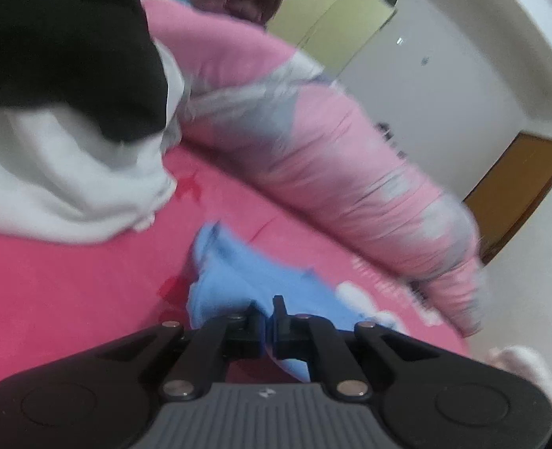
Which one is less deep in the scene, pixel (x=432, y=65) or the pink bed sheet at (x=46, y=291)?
pink bed sheet at (x=46, y=291)

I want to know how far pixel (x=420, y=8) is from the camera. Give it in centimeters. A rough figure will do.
184

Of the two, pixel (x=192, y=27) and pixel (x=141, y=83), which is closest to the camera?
pixel (x=141, y=83)

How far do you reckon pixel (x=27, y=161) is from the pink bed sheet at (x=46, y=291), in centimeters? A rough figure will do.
11

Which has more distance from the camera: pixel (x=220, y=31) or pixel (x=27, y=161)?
pixel (x=220, y=31)

